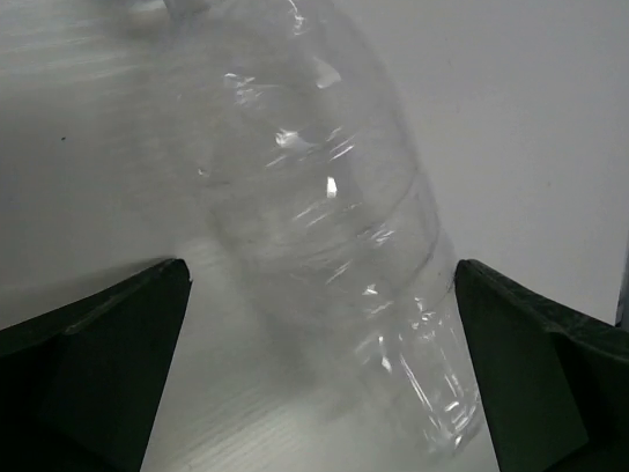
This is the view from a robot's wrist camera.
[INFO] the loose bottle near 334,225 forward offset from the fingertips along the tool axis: 2.8 centimeters.
